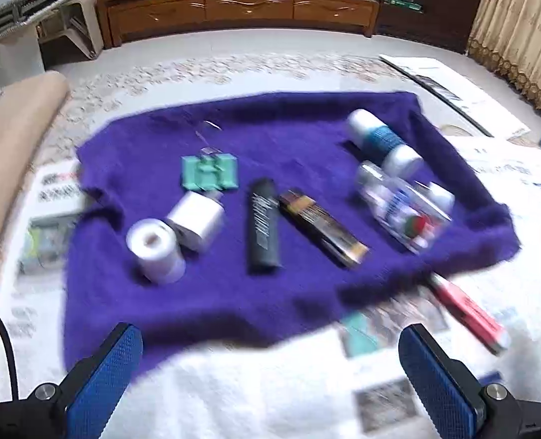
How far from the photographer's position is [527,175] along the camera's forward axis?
322 millimetres

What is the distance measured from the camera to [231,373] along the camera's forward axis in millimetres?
166

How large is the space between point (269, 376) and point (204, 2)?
2014 mm

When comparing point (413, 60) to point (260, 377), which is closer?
point (260, 377)

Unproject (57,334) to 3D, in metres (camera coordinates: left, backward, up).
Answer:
(0.150, -0.167, -0.078)

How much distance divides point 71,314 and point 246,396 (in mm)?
115

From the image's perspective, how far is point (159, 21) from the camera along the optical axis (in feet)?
5.056

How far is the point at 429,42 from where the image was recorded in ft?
6.661

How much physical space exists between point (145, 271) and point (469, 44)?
3103 mm

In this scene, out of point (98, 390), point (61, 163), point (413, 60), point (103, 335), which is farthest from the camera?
point (413, 60)

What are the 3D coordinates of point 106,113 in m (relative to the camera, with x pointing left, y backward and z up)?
(0.205, -0.335, 0.136)

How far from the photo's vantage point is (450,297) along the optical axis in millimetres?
195

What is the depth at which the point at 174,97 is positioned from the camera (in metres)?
0.357

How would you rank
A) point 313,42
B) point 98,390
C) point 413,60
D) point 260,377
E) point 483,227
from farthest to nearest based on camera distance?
point 313,42 → point 413,60 → point 483,227 → point 260,377 → point 98,390

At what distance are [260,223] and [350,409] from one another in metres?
0.139

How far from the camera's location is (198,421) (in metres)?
0.146

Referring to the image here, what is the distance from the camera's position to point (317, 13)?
5.590ft

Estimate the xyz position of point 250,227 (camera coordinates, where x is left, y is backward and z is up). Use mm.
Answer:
(14, -219, -6)

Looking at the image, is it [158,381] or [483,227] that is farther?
[483,227]

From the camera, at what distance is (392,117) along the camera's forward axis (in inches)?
12.67

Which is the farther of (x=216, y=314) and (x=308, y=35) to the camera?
(x=308, y=35)

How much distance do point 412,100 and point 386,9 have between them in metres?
2.149

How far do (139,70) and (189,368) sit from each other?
43.9 centimetres
